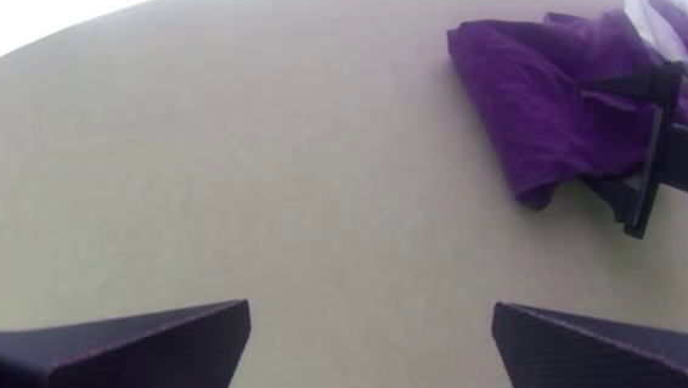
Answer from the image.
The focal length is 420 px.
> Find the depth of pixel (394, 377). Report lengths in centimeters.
26.5cm from the camera.
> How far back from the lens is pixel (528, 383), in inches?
About 3.3in from the camera.
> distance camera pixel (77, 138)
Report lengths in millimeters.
It's about 288mm away.
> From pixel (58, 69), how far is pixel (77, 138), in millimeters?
That's roughly 84mm.
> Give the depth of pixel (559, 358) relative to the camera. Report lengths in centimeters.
The camera is 7.3cm from pixel (559, 358).
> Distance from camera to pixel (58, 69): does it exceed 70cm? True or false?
False.
